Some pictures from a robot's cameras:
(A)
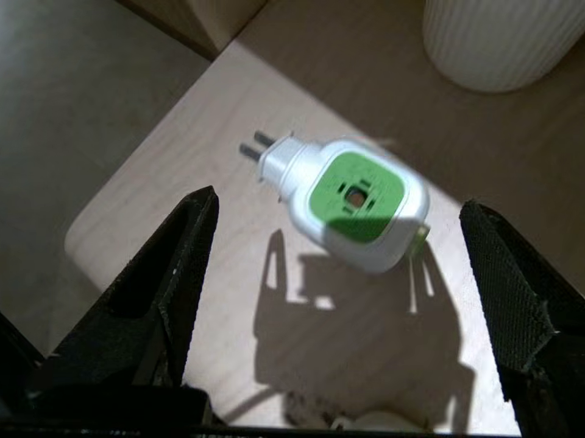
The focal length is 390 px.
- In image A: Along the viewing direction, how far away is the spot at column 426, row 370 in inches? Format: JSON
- {"estimate_in": 9}
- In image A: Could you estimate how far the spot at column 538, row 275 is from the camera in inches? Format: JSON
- {"estimate_in": 3}
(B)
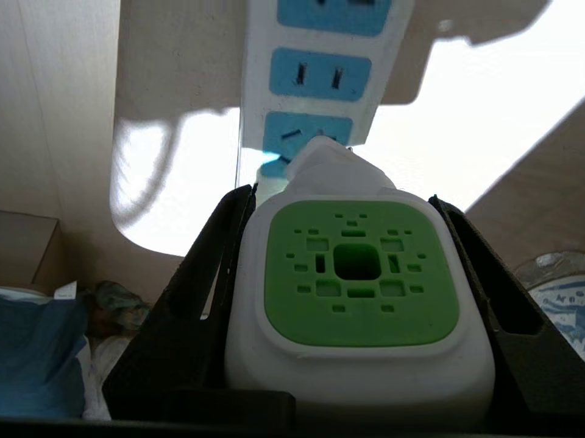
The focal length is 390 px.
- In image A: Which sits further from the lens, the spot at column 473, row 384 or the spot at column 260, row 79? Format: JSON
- {"estimate": "spot at column 260, row 79"}
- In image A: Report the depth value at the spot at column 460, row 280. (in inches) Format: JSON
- {"estimate_in": 9}
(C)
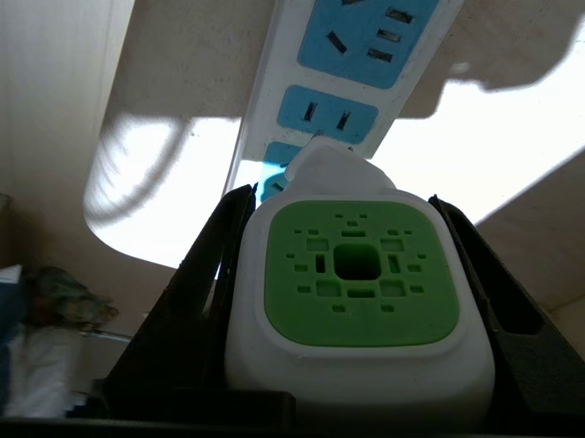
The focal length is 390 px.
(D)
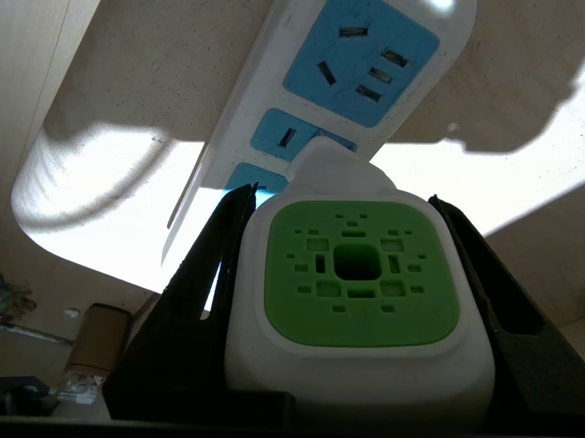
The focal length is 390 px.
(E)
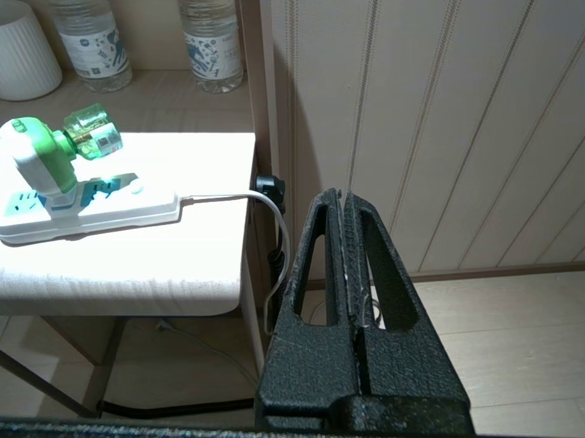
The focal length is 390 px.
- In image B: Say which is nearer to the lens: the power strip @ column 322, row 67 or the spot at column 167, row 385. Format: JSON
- {"estimate": "spot at column 167, row 385"}
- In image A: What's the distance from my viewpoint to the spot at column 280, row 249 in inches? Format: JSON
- {"estimate_in": 11}
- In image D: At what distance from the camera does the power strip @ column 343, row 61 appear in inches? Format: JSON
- {"estimate_in": 5}
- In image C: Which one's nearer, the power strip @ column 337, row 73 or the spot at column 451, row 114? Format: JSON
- {"estimate": "power strip @ column 337, row 73"}
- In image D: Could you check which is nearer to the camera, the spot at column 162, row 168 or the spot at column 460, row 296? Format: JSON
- {"estimate": "spot at column 460, row 296"}
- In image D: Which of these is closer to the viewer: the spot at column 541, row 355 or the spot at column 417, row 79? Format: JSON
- {"estimate": "spot at column 541, row 355"}
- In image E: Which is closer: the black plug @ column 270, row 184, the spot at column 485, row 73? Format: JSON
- {"estimate": "black plug @ column 270, row 184"}
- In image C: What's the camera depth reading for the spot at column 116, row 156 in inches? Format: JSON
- {"estimate_in": 8}
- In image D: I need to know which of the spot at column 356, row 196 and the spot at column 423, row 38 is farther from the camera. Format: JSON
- {"estimate": "spot at column 423, row 38"}
